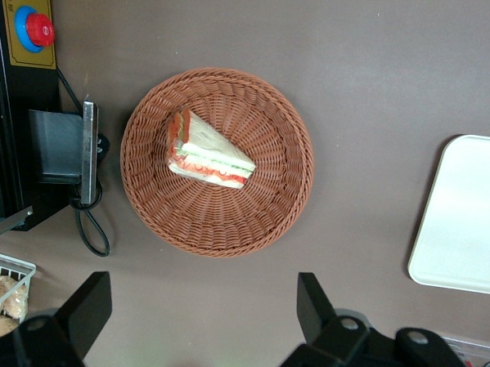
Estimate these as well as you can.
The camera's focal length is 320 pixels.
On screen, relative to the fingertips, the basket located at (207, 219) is higher.
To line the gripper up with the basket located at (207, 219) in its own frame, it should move 25 mm to the left and 86 mm down.
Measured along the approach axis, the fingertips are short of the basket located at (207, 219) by 372 mm.
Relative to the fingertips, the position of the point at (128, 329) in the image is lower.
